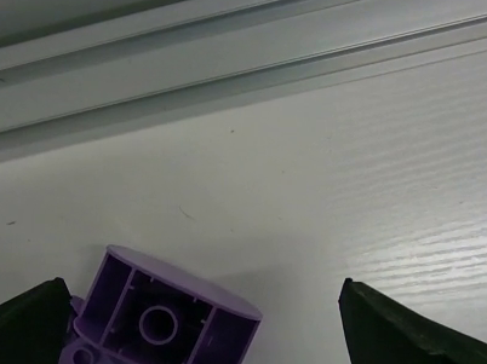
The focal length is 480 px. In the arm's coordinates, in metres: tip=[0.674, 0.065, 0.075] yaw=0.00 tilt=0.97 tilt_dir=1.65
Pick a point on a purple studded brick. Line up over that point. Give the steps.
Purple studded brick: at (159, 317)
Where the gripper would land: (209, 291)
Gap right in the image: about -0.019 m
Gap up in the image: about -0.010 m
Image right, in the arm's axes = (cos(yaw), sin(yaw)) = (cos(0.00), sin(0.00)) = (1.000, 0.000)
Image up, in the arm's axes = (-sin(yaw), cos(yaw)) = (0.000, 1.000)
Move = gap right * image right + gap up * image up = -0.019 * (1.000, 0.000) + (-0.010) * (0.000, 1.000) = (-0.019, -0.010) m
New position = tip + move = (0.674, 0.065) + (-0.019, -0.010) = (0.655, 0.055) m
Distance to move = sqrt((-0.019)^2 + (-0.010)^2) = 0.021 m
Lined up before moving (within 0.02 m)? 0.021 >= 0.02, so no
